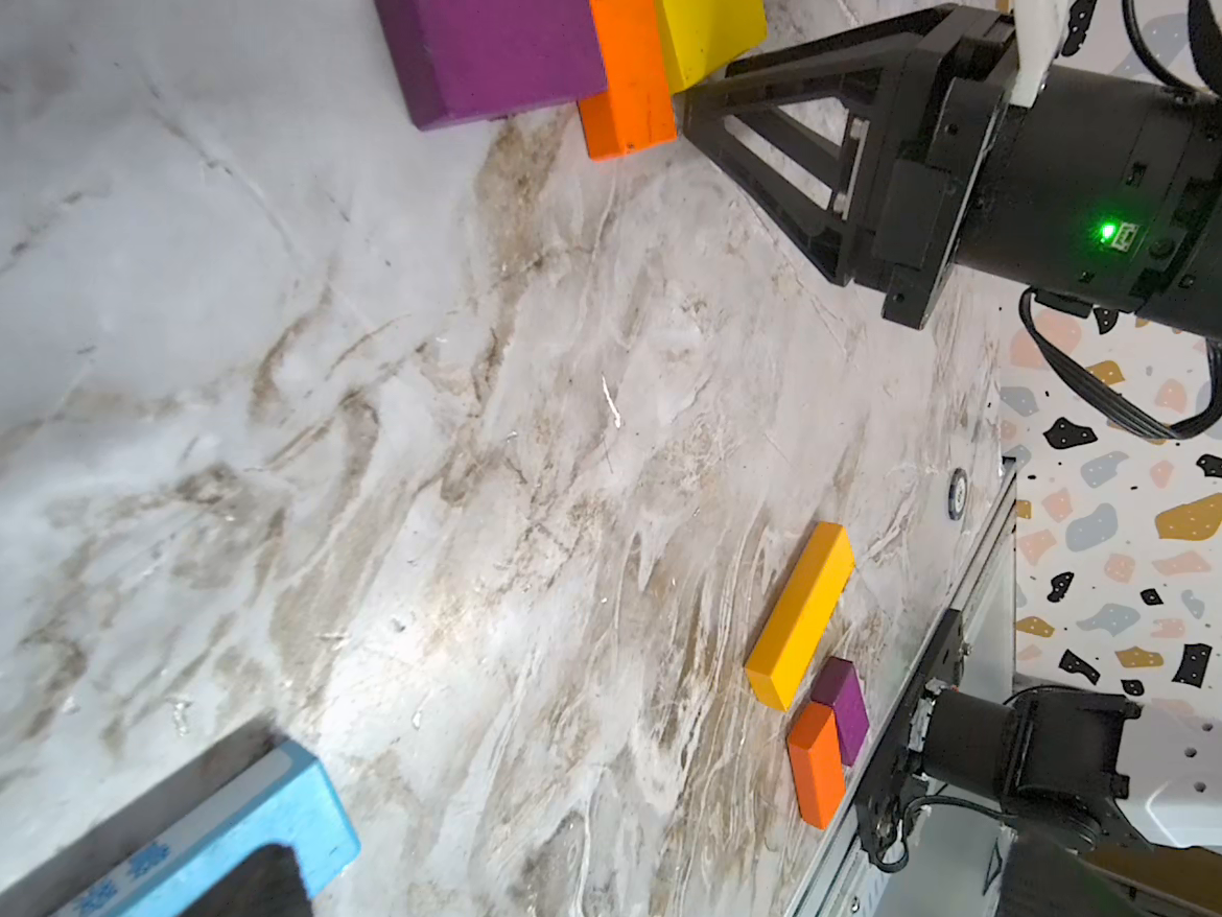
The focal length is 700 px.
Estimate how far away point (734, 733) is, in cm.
32.9
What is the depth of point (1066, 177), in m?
0.194
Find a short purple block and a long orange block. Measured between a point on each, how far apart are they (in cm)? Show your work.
Short purple block: at (489, 30), depth ≈ 17.1 cm
Long orange block: at (816, 735), depth ≈ 37.0 cm
Difference across the image ≈ 26.1 cm
Depth difference = 37.0 - 17.1 = 19.9 cm
Total distance = √(difference across the image² + depth difference²) = √(26.1² + 19.9²) = 32.8 cm
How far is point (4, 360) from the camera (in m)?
0.120
